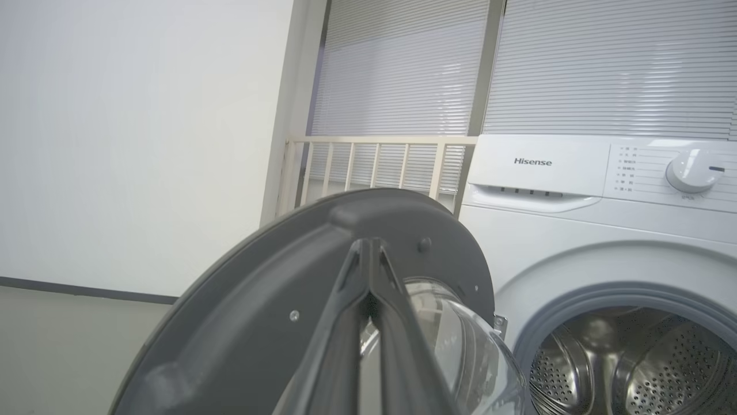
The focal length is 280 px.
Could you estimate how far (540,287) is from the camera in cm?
48.3

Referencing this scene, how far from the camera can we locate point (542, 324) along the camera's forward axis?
1.583 feet

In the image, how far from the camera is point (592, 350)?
18.62 inches

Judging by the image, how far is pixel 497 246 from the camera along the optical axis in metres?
0.502

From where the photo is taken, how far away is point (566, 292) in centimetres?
45.6
